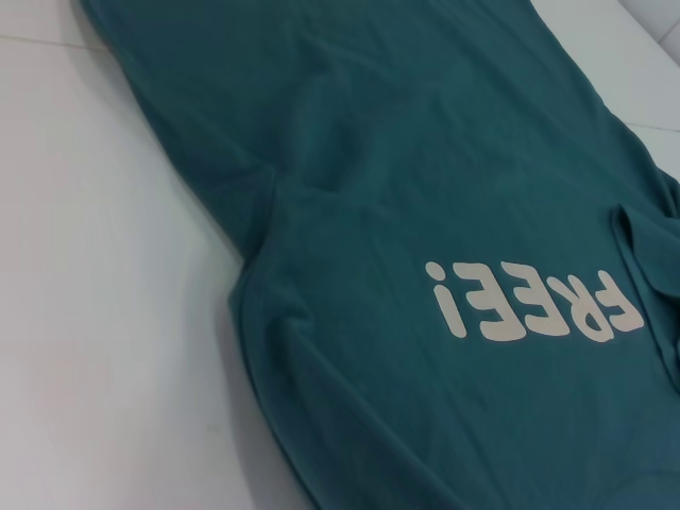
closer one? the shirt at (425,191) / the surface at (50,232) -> surface at (50,232)
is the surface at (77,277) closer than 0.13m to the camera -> no
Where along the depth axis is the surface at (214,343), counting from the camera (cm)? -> 27.5
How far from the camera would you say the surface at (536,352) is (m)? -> 0.362
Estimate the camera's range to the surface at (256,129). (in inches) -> 14.7
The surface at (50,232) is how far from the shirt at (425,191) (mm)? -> 228
